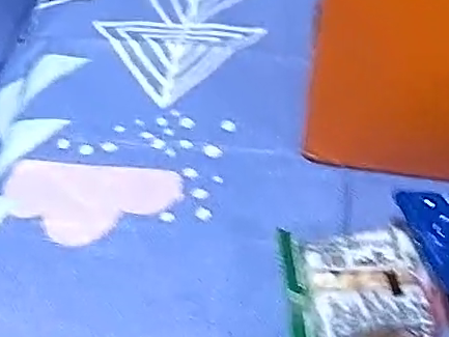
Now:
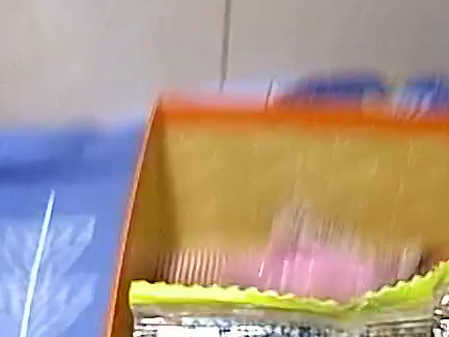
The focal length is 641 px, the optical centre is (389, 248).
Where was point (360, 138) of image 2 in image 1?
out of view
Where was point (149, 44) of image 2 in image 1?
out of view
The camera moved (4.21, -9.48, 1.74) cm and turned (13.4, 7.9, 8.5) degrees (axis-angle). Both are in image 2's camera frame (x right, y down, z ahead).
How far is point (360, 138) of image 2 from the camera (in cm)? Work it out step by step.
Match in image 1: out of view, so can't triangulate
Depth by eye ≈ 42.1 cm
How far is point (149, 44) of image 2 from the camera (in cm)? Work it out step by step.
Match in image 1: out of view, so can't triangulate
Depth by eye ≈ 48.4 cm
